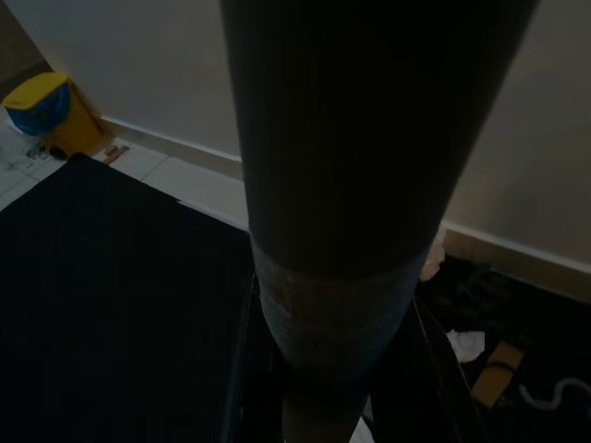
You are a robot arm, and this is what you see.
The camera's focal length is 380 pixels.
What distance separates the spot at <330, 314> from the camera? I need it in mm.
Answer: Approximately 58 mm.
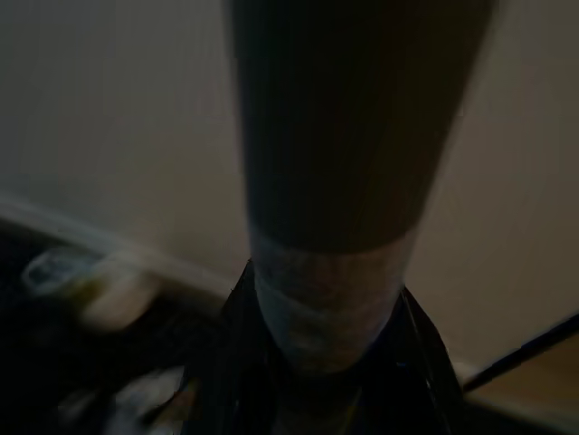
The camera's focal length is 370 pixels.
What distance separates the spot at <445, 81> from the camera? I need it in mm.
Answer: Approximately 66 mm.
